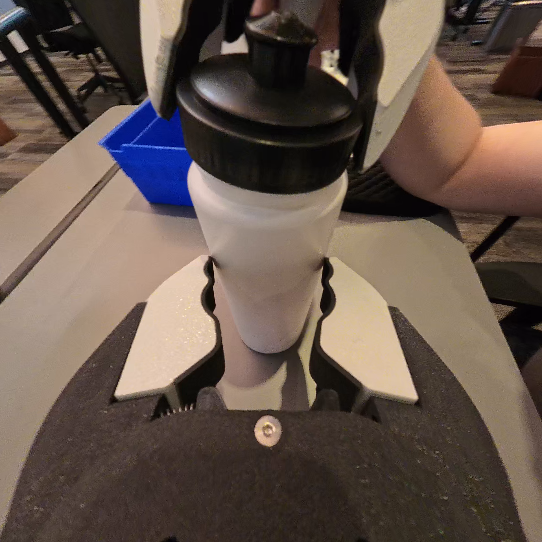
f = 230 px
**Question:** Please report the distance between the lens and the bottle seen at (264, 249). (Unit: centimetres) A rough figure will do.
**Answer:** 9cm

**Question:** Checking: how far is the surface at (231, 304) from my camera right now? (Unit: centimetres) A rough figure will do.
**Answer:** 15cm

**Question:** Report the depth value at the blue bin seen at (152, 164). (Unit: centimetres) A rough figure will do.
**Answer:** 30cm

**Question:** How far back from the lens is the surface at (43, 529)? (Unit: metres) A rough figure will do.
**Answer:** 0.04m

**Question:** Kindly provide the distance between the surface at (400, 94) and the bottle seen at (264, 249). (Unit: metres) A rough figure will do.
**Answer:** 0.07m

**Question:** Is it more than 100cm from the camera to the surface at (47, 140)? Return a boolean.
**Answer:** True

